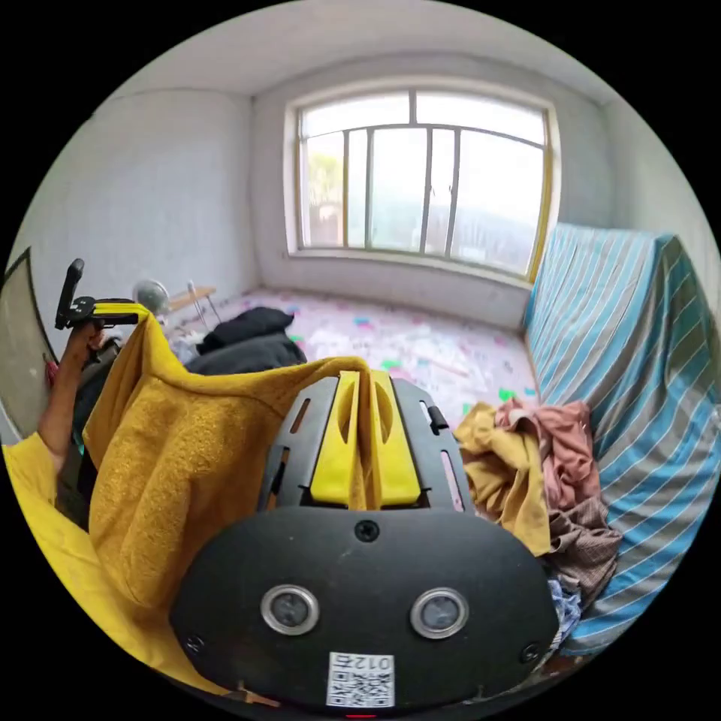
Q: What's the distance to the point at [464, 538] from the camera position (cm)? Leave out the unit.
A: 4.0
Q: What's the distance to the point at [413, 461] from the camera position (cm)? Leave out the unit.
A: 6.9
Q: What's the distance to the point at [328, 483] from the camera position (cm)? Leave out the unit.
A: 6.2
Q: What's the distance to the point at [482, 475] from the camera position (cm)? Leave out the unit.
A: 62.8
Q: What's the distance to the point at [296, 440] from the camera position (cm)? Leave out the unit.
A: 7.3
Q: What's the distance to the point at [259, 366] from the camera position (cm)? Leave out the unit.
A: 89.7
